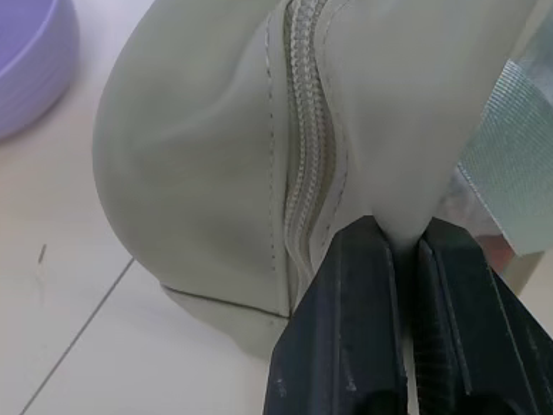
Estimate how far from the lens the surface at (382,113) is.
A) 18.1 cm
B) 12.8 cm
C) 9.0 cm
C) 9.0 cm
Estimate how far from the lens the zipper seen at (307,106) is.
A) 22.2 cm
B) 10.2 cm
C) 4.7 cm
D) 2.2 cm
B) 10.2 cm
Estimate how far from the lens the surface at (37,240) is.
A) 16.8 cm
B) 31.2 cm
B) 31.2 cm
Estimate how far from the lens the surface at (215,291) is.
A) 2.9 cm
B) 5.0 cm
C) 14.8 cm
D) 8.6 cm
C) 14.8 cm
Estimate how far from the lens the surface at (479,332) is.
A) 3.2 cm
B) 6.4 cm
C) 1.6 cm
B) 6.4 cm
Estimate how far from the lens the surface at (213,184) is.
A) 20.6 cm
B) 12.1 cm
B) 12.1 cm
